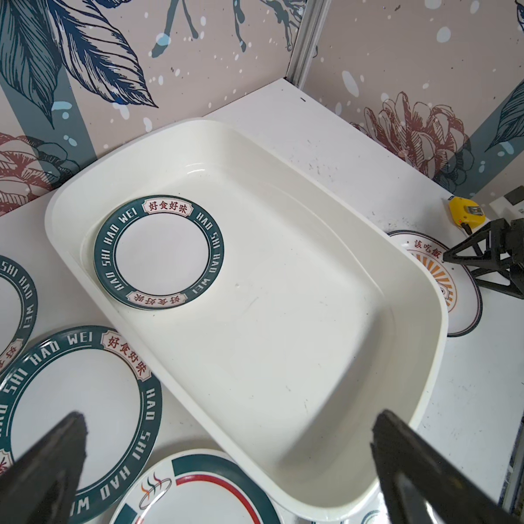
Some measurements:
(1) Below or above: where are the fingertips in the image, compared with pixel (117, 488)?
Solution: above
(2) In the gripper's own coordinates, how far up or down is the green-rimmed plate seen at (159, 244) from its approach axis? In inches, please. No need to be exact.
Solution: down 4 in
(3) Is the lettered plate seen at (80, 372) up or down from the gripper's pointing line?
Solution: down
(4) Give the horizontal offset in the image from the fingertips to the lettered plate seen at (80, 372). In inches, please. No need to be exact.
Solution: left 7 in
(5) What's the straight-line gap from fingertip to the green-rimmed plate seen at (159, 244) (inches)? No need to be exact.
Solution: approximately 14 in
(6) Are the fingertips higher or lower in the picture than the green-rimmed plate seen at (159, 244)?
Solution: lower
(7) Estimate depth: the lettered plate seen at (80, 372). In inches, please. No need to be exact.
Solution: approximately 14 in
